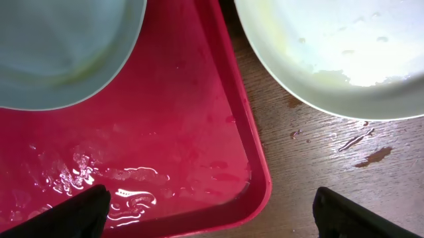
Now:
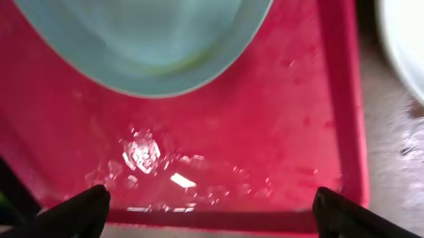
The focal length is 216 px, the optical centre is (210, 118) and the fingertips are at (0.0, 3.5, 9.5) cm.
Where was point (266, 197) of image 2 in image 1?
[190, 196]
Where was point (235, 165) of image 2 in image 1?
[154, 170]
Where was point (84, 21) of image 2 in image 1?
out of view
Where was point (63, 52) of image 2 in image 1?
out of view
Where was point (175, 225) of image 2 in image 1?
out of view
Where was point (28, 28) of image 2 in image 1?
out of view
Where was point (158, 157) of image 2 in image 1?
[71, 175]
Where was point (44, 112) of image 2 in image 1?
out of view
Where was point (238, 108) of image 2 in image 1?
[144, 112]
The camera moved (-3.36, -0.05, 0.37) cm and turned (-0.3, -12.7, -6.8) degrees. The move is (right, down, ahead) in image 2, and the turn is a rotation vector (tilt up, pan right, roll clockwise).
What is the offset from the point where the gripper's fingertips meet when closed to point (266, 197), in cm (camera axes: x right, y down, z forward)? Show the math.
Match in image 1: (190, 196)
Lens distortion: small
With the camera's turn undone = (190, 196) rotated by (0.3, 12.7, 6.8) degrees = (229, 195)
Parallax in x = 229 - 266 = -37 px
Pixels from centre = 229 - 210 = 19 px
Depth = (focal length * move right - pixels from centre * move ahead) / parallax = (216 * (-3.36) - 19 * 0.37) / (-37) = (-725.76 - 7.03) / (-37) = -732.79 / (-37) = 19.8 cm
Right of the camera = (x - centre x) * depth / focal length = (266 - 210) * 19.8 / 216 = 5.1 cm
Down from the camera = (y - centre y) * depth / focal length = (197 - 118) * 19.8 / 216 = 7.2 cm
Offset = (right, down, depth) - fingertips = (5.1, 7.2, 19.8) - (0.0, 3.5, 9.5) = (5.1, 3.7, 10.3) cm
Between the fingers? no
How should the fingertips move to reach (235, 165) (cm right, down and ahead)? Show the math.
Match in image 1: (154, 170)
Lens distortion: small
With the camera's turn undone = (154, 170) rotated by (0.3, 12.7, 6.8) degrees = (198, 163)
Parallax in x = 198 - 235 = -37 px
Pixels from centre = 198 - 210 = -12 px
Depth = (focal length * move right - pixels from centre * move ahead) / parallax = (216 * (-3.36) - (-12) * 0.37) / (-37) = (-725.76 - (-4.44)) / (-37) = -721.32 / (-37) = 19.5 cm
Right of the camera = (x - centre x) * depth / focal length = (235 - 210) * 19.5 / 216 = 2.3 cm
Down from the camera = (y - centre y) * depth / focal length = (165 - 118) * 19.5 / 216 = 4.2 cm
Offset = (right, down, depth) - fingertips = (2.3, 4.2, 19.5) - (0.0, 3.5, 9.5) = (2.3, 0.7, 10.0) cm
Between the fingers? no
